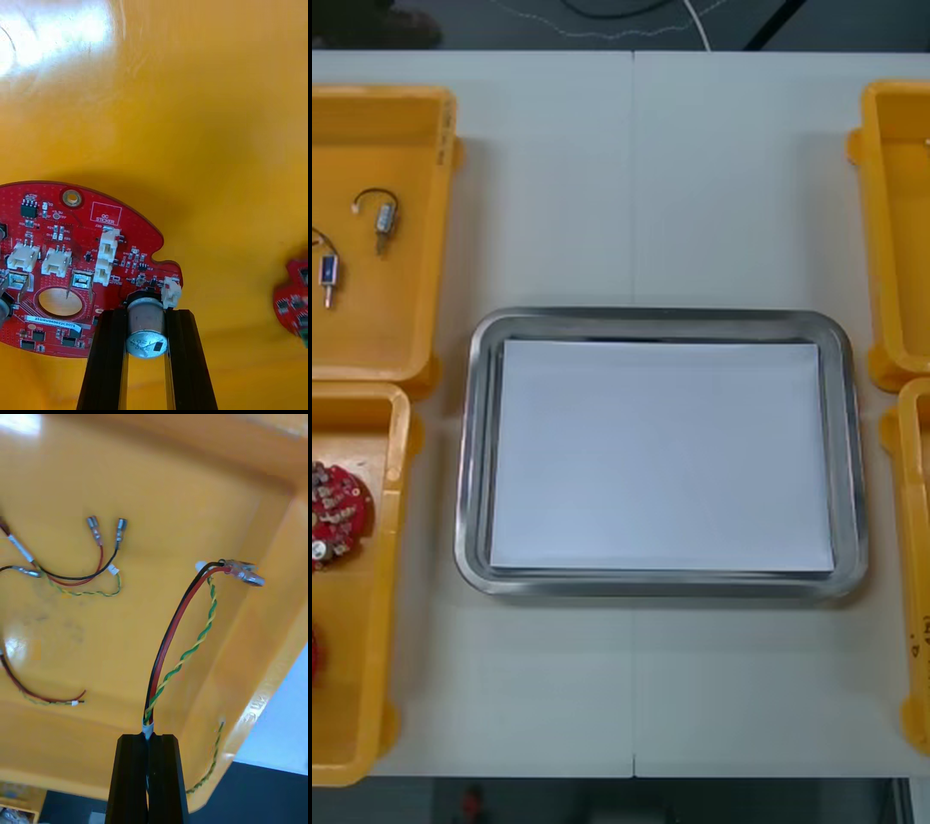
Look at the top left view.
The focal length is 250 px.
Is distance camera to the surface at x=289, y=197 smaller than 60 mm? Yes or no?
No.
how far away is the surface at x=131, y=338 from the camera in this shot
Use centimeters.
9.1 cm.
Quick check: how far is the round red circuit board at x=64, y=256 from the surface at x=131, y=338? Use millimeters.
39 mm.
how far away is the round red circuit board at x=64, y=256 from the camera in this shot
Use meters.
0.095 m.
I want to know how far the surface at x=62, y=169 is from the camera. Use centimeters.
11.0 cm.
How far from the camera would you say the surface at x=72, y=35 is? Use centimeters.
9.0 cm.
